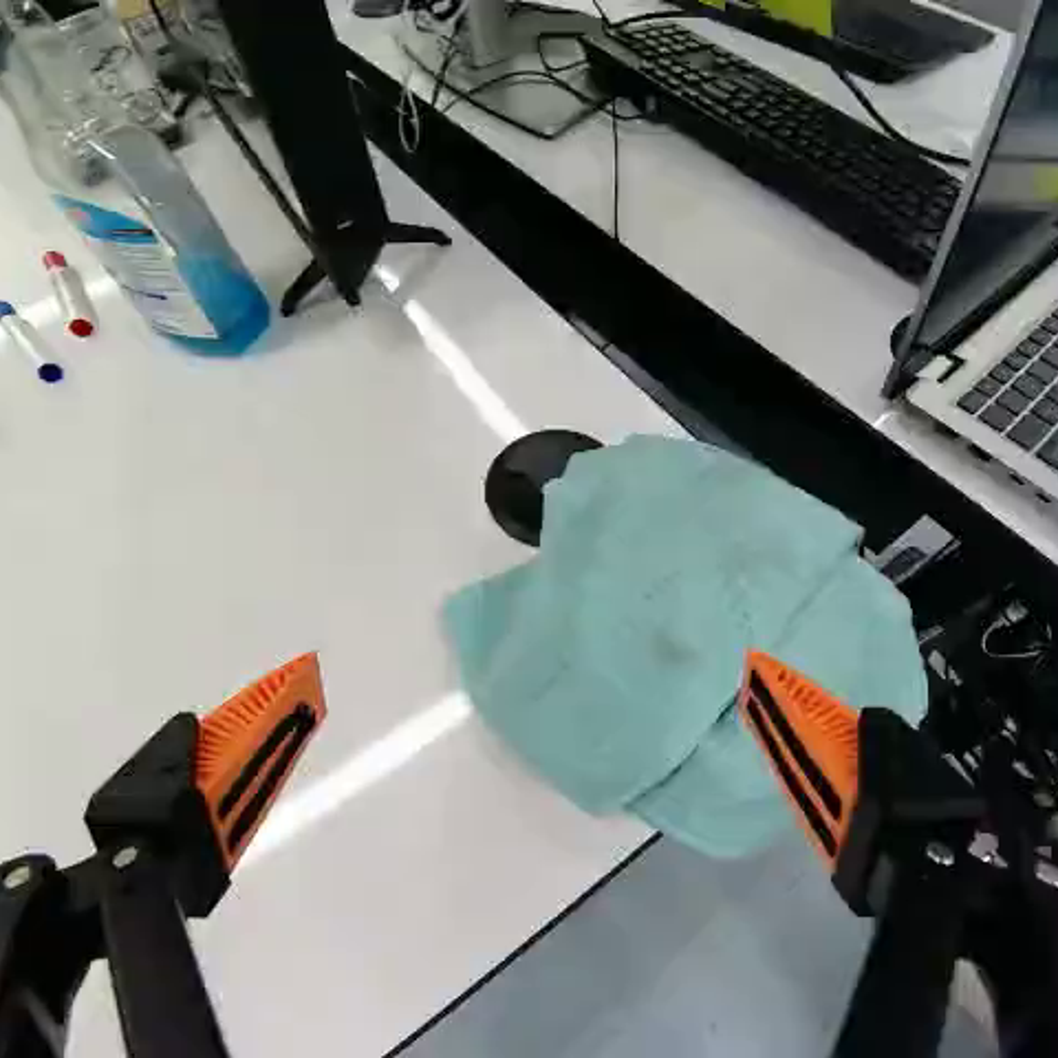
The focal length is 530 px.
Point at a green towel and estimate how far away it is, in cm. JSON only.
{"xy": [660, 607], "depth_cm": 24.1}
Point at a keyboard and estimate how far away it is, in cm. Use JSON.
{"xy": [792, 135], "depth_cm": 44.2}
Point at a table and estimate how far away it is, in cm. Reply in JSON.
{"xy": [65, 598], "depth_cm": 32.3}
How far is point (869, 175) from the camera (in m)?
0.413
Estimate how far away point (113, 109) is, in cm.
29.8
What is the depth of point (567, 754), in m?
0.236
